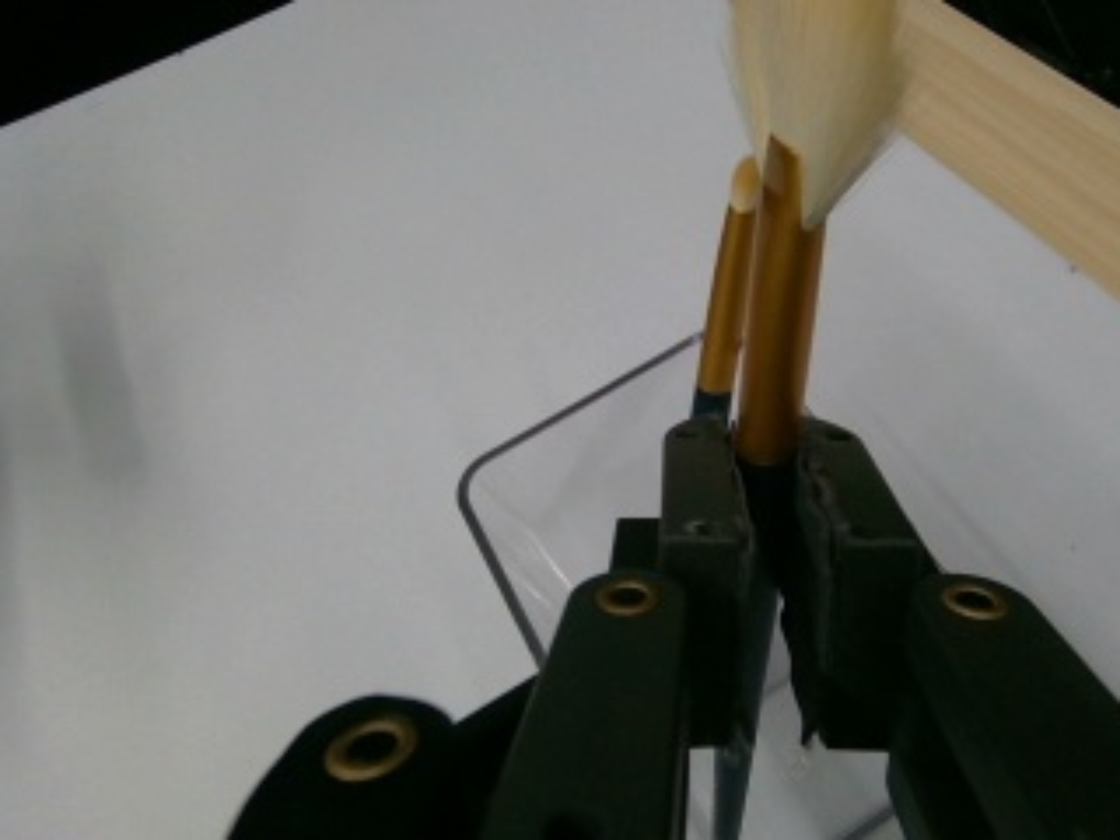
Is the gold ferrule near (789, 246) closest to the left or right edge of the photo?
Right.
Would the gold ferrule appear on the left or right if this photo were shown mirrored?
Left.
